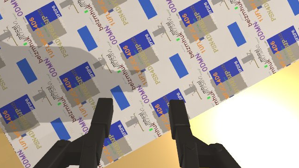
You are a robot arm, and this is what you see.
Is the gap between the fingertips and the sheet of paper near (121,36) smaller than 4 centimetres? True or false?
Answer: false
